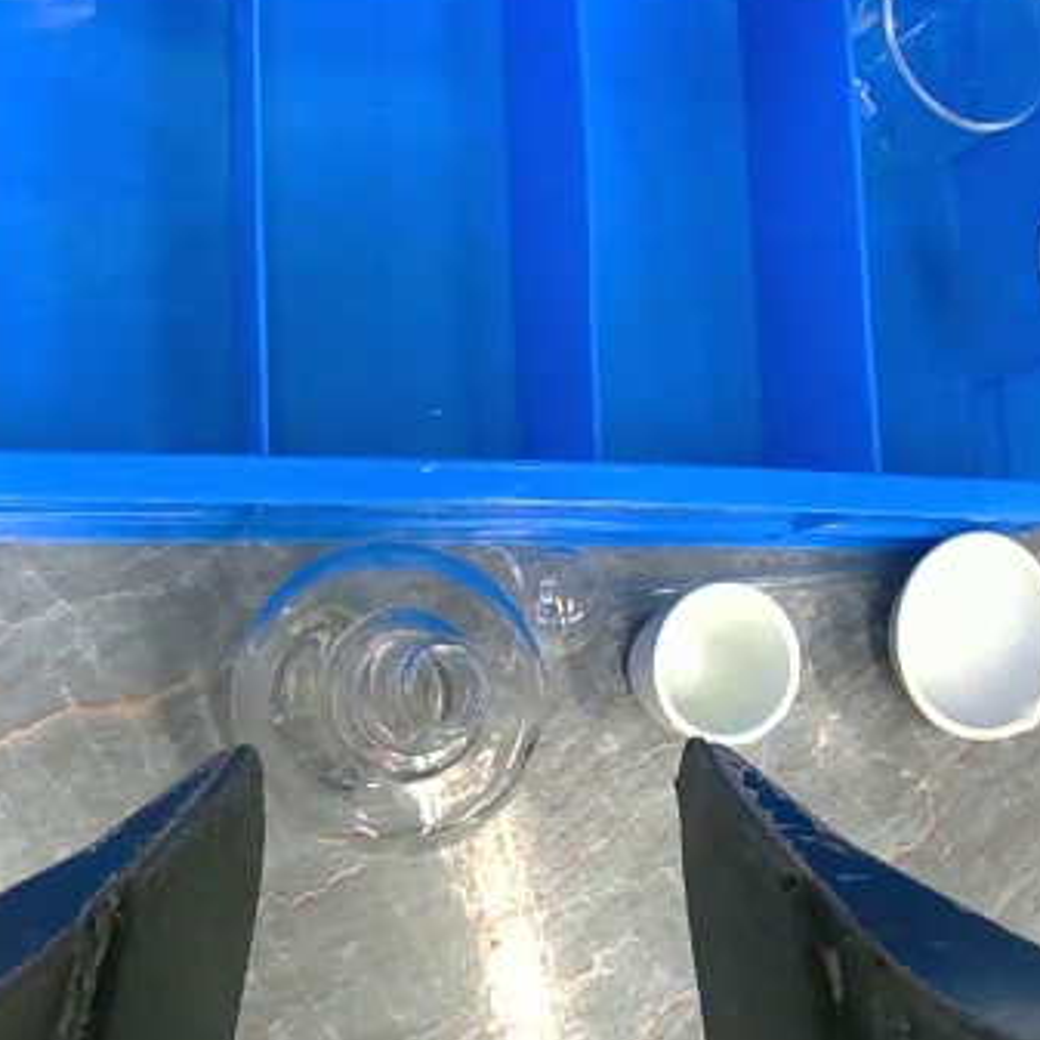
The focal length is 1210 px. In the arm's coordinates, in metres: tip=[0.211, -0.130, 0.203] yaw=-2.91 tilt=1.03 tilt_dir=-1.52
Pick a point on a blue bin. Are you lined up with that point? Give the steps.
Blue bin: at (84, 97)
Spot straight below the gripper: (297, 779)
Error right in the image ≈ -0.056 m
Error up in the image ≈ 0.187 m
Image right, in the arm's axes = (cos(yaw), sin(yaw)) = (cos(-2.91), sin(-2.91)) = (-0.973, -0.230)
Image up, in the arm's axes = (-sin(yaw), cos(yaw)) = (0.230, -0.973)
Move = error right * image right + error up * image up = -0.056 * (-0.973, -0.230) + 0.187 * (0.230, -0.973) = (0.097, -0.169) m
Target = tip + move = (0.211, -0.130) + (0.097, -0.169) = (0.308, -0.299) m
Distance to move = sqrt(0.097^2 + (-0.169)^2) = 0.195 m
Lined up (within 0.02 m)? 0.195 >= 0.02, so no
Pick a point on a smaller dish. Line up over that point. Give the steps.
Smaller dish: at (976, 618)
Spot straight below the gripper: (297, 779)
Error right in the image ≈ 0.220 m
Error up in the image ≈ 0.050 m
Image right, in the arm's axes = (cos(yaw), sin(yaw)) = (cos(-2.91), sin(-2.91)) = (-0.973, -0.230)
Image up, in the arm's axes = (-sin(yaw), cos(yaw)) = (0.230, -0.973)
Move = error right * image right + error up * image up = 0.220 * (-0.973, -0.230) + 0.050 * (0.230, -0.973) = (-0.203, -0.099) m
Target = tip + move = (0.211, -0.130) + (-0.203, -0.099) = (0.008, -0.229) m
Distance to move = sqrt((-0.203)^2 + (-0.099)^2) = 0.226 m
Already lined up (within 0.02 m)? 0.226 >= 0.02, so no
